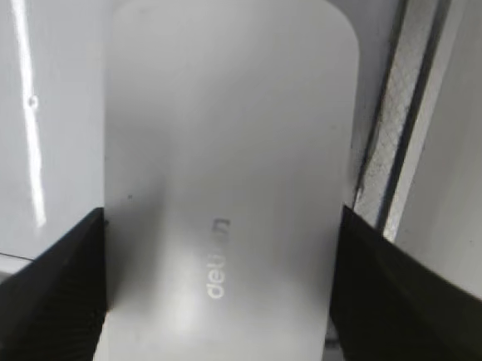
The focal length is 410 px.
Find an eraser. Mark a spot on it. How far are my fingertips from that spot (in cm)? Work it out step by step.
Where the fingertips would meet: at (217, 232), depth: about 12.1 cm
Eraser: at (223, 178), depth: about 9.9 cm
Ahead = object depth - fingertip depth = 9.9 - 12.1 = -2.2 cm
Right of the fingertips: about 0.2 cm
Down from the fingertips: about -1.8 cm
Distance = sqrt(ahead^2 + right^2 + down^2) = sqrt((-2.2)^2 + 0.2^2 + (-1.8)^2) = 2.8 cm
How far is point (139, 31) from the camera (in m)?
0.095
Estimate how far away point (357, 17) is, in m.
0.131
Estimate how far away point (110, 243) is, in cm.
10.6
